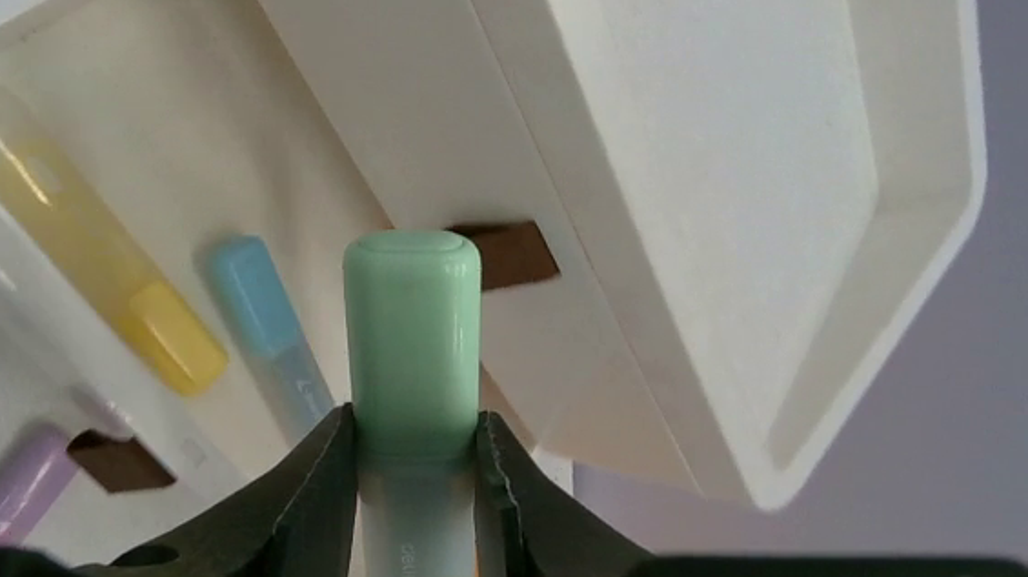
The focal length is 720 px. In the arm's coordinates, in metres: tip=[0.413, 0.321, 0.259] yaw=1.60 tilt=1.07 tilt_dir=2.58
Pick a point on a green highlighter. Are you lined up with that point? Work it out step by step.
Green highlighter: at (410, 328)
Spot straight below the gripper: (151, 364)
Gap right in the picture ≈ -0.016 m (as if seen from straight overhead; perspective puts the point's pixel right of the landing spot)
Gap up in the picture ≈ 0.019 m
Picture right, in the arm's axes = (cos(yaw), sin(yaw)) = (cos(1.60), sin(1.60)) = (-0.029, 1.000)
Picture up, in the arm's axes = (-sin(yaw), cos(yaw)) = (-1.000, -0.029)
Move = gap right × picture right + gap up × picture up = -0.016 × (-0.029, 1.000) + 0.019 × (-1.000, -0.029) = (-0.019, -0.017) m
New position = tip + move = (0.413, 0.321) + (-0.019, -0.017) = (0.394, 0.304) m
Length of the move = √((-0.019)² + (-0.017)²) = 0.025 m
Lined up (within 0.02 m)? 0.025 ≥ 0.02, so no
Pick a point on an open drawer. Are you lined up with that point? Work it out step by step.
Open drawer: at (191, 128)
Spot straight below the gripper: (151, 364)
Gap right in the picture ≈ 0.021 m
Gap up in the picture ≈ 0.084 m
Picture right, in the arm's axes = (cos(yaw), sin(yaw)) = (cos(1.60), sin(1.60)) = (-0.029, 1.000)
Picture up, in the arm's axes = (-sin(yaw), cos(yaw)) = (-1.000, -0.029)
Move = gap right × picture right + gap up × picture up = 0.021 × (-0.029, 1.000) + 0.084 × (-1.000, -0.029) = (-0.085, 0.019) m
New position = tip + move = (0.413, 0.321) + (-0.085, 0.019) = (0.328, 0.340) m
Length of the move = √((-0.085)² + 0.019²) = 0.087 m
Lined up (within 0.02 m)? 0.087 ≥ 0.02, so no
